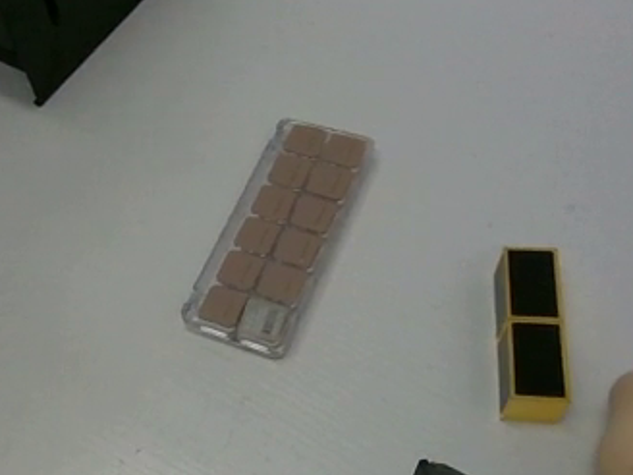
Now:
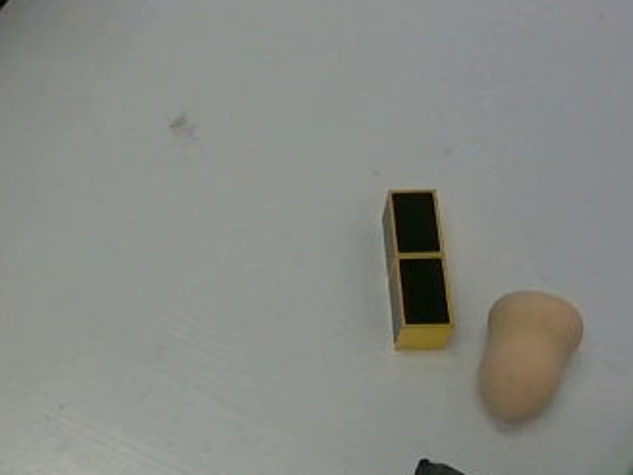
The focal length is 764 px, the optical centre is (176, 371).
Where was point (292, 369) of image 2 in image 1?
[385, 432]
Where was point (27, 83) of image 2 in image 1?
[128, 114]
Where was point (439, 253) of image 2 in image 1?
[556, 319]
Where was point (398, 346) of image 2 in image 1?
[505, 416]
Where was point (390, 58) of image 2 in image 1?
[512, 104]
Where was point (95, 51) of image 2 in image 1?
[199, 83]
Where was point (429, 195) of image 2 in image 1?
[548, 255]
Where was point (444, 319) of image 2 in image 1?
[559, 392]
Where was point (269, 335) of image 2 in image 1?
[362, 392]
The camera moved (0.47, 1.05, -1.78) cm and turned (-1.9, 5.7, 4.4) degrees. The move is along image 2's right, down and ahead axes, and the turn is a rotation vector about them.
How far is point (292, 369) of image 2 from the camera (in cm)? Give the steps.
In image 1: (385, 432)
Lens distortion: small
With the camera's turn undone = (385, 432) rotated by (1.9, -5.7, -4.4) degrees = (308, 393)
Disparity in y = 393 − 369 = 24 px
Pixels from centre = 393 − 371 = 22 px
Depth = (focal length × move down − pixels from centre × move ahead) ÷ disparity = (764 × 1.05 − 22 × (-1.78)) ÷ 24 = (802.2 − (-39.16)) ÷ 24 = 841.36 ÷ 24 = 35.1 cm
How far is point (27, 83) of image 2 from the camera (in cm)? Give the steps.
In image 1: (128, 114)
Lens distortion: small
With the camera's turn undone = (128, 114) rotated by (1.9, -5.7, -4.4) degrees = (29, 90)
Disparity in y = 90 − 83 = 7 px, too small to triangulate
Depth by eye ≈ 43.7 cm
